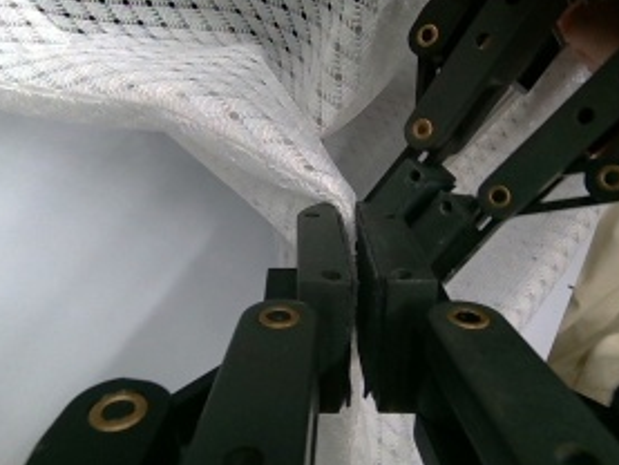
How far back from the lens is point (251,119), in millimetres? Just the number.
106
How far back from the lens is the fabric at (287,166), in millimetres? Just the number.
104
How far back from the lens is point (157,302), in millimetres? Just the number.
150
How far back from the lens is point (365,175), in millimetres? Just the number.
182
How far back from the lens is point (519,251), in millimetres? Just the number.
187
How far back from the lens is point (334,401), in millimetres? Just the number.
81
